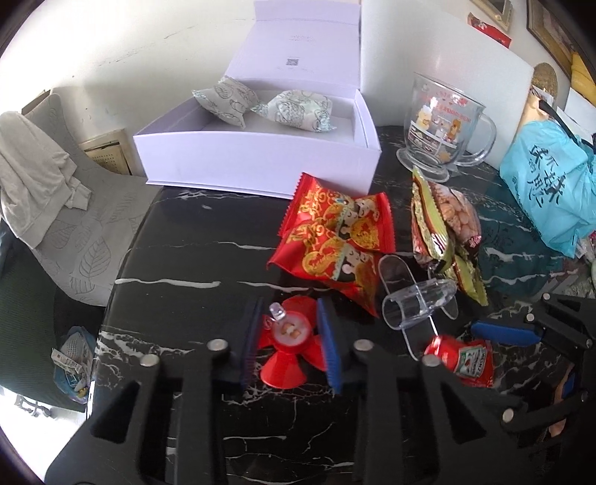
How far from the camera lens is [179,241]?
165mm

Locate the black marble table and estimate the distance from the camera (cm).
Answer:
[186, 261], 15.4 cm

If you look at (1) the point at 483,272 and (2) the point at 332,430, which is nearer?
(2) the point at 332,430

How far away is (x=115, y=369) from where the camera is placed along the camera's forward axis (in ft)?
0.316

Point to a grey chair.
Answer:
[75,224]

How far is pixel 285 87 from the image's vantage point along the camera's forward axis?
0.306 meters

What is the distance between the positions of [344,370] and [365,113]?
0.248 meters

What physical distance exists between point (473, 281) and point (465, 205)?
56 mm

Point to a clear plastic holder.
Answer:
(417, 302)

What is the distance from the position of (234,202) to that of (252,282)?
80mm

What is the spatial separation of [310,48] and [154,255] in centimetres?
40.5

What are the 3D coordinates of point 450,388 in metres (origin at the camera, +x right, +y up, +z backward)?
(0.052, -0.048, -0.049)

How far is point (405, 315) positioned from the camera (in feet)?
0.367

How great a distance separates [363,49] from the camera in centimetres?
22.6

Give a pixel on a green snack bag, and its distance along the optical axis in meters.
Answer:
(443, 224), 0.107 meters

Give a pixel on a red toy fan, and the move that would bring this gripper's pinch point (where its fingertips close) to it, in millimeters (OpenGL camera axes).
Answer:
[283,369], offset (-4, -32, 28)

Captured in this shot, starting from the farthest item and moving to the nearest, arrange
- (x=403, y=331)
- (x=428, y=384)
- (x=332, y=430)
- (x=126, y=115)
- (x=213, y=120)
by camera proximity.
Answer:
1. (x=126, y=115)
2. (x=213, y=120)
3. (x=403, y=331)
4. (x=332, y=430)
5. (x=428, y=384)

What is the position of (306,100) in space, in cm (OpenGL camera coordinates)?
(2.0, 18.6, -26.6)

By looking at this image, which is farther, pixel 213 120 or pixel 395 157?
pixel 213 120

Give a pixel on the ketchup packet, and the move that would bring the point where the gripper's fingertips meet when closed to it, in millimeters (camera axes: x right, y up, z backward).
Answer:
[466, 362], offset (106, -40, 38)

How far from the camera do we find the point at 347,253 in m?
0.127

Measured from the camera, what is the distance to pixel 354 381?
63 mm

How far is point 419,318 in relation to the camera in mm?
116
